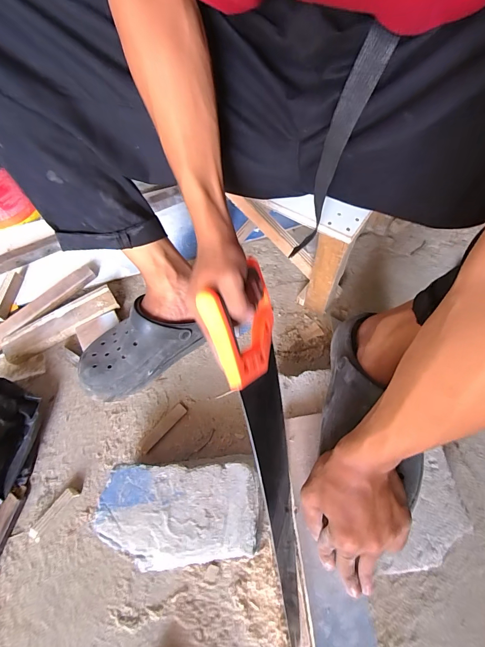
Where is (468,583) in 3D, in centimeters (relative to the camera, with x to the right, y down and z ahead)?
(28.5, 32.8, 40.7)

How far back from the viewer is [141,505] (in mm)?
406

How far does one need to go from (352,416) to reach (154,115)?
37.7 centimetres

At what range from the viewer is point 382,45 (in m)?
0.258

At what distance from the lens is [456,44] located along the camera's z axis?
0.733 ft

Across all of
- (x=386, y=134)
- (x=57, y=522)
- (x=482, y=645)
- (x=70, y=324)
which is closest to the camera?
(x=386, y=134)

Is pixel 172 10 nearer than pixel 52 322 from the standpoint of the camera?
Yes

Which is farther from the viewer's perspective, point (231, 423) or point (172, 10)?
point (231, 423)

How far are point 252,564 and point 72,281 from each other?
0.581 meters

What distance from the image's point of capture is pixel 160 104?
0.311 m

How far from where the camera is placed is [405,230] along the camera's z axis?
66.8cm

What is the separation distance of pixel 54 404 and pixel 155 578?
0.313 m

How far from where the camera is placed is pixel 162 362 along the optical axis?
0.533m

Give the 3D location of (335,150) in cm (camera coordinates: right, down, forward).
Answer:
(9.1, -16.9, 31.5)

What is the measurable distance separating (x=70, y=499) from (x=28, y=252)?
1.629 ft

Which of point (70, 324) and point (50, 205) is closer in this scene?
point (50, 205)

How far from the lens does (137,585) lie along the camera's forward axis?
1.407ft

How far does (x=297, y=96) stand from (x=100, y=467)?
559 millimetres

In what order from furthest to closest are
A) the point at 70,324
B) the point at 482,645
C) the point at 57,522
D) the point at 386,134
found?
the point at 70,324
the point at 57,522
the point at 482,645
the point at 386,134

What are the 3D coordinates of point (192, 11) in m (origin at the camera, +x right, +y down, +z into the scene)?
(-0.045, -0.285, 0.296)

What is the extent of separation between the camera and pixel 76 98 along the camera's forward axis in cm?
37.5

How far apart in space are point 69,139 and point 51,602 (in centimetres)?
59.6

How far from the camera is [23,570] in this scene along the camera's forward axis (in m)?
0.444
